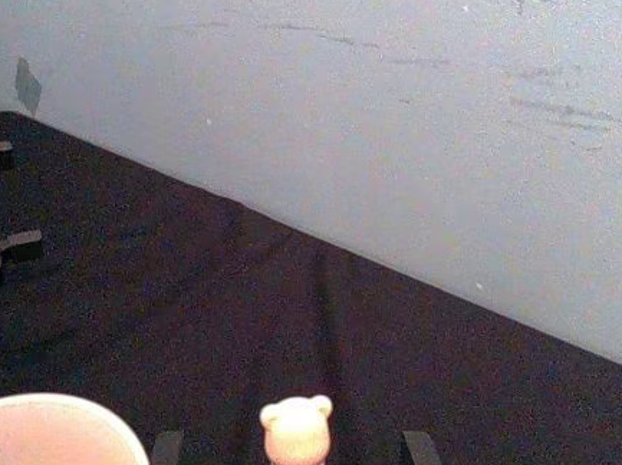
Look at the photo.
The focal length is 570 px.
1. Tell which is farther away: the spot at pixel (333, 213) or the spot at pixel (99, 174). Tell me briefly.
Looks like the spot at pixel (99, 174).
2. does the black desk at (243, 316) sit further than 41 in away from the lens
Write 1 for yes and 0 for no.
0
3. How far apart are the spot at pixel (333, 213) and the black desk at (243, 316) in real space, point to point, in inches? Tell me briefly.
5.3 in or so.
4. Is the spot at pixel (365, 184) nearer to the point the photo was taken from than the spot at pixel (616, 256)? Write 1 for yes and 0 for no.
0
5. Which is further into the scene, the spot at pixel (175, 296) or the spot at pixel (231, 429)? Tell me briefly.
The farther one is the spot at pixel (175, 296).
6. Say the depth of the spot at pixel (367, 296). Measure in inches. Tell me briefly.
About 17.8 in from the camera.
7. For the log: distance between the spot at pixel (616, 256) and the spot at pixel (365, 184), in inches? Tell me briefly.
That's roughly 7.4 in.
